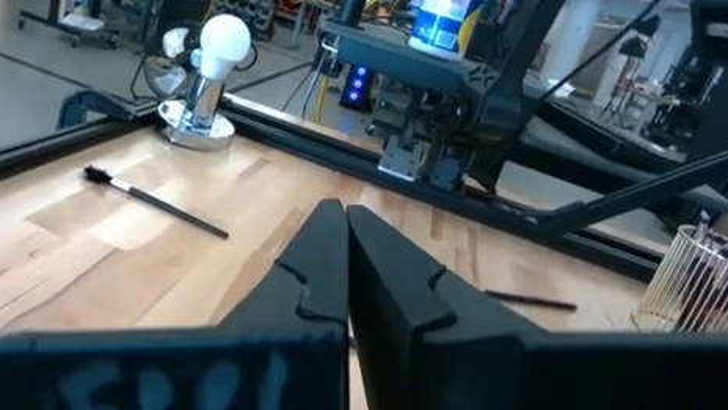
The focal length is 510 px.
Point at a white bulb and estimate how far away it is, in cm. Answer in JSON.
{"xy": [225, 30], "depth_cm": 58.2}
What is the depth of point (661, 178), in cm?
57.9
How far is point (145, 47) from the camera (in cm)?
392.0
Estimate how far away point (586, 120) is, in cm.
99.6
